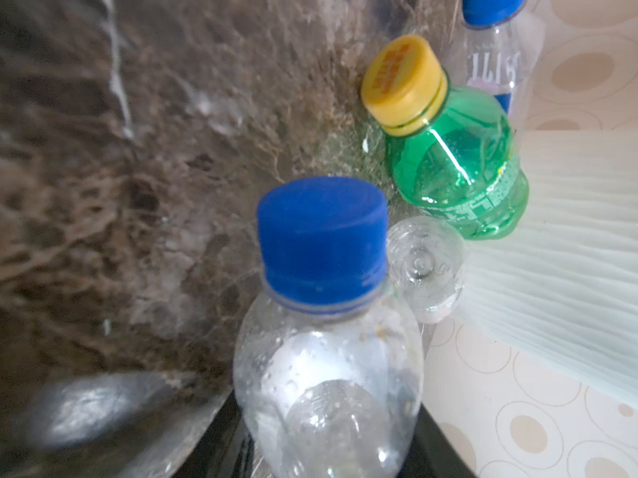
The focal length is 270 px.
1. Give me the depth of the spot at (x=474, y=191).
13.4cm
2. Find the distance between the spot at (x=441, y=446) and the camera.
6.4cm
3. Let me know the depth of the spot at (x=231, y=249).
8.4cm
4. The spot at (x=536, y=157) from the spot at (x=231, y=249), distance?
28.9cm
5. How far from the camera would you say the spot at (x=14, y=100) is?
4.2cm
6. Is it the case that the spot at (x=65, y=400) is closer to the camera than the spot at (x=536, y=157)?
Yes
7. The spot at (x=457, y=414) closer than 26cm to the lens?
No
